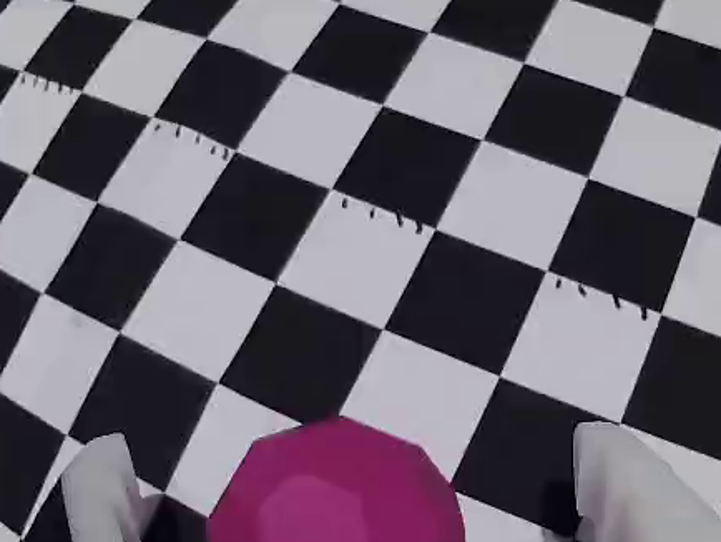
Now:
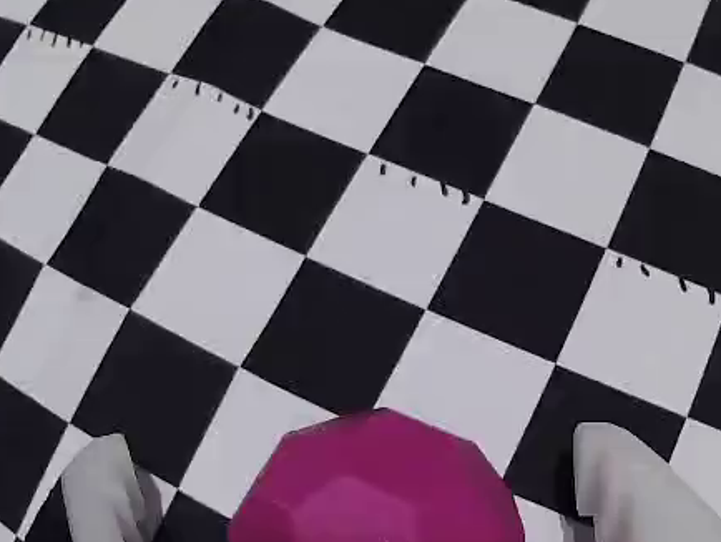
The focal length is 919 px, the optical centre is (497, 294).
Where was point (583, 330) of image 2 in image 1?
[526, 345]
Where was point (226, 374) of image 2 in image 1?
[206, 390]
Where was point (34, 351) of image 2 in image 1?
[33, 372]
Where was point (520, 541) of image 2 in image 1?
[461, 533]
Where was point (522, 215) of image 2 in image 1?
[470, 242]
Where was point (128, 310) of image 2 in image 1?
[118, 333]
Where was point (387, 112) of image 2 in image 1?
[349, 150]
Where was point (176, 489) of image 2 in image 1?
[163, 493]
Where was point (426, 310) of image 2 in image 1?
[383, 330]
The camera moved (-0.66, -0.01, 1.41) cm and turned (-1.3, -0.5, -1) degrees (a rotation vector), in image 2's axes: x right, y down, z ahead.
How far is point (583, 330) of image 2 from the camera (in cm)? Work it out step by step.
Match in image 1: (526, 345)
Lens distortion: small
Without the rotation = (526, 345) rotated by (1.3, 0.5, 1) degrees = (533, 325)
Parallax in x = 533 − 583 = -50 px
Pixels from centre = 533 − 497 = 36 px
Depth = (focal length × move right − pixels from centre × move ahead) / parallax = (919 × (-0.66) − 36 × 1.41) / (-50) = (-606.54 − 50.76) / (-50) = -657.3 / (-50) = 13.1 cm
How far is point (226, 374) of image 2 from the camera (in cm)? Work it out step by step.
Match in image 1: (206, 390)
Lens distortion: too large to triangulate
Depth by eye ≈ 12.6 cm
